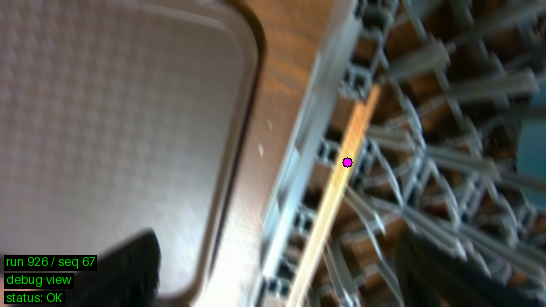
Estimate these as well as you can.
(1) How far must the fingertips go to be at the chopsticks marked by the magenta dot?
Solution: Approx. 15.5 centimetres
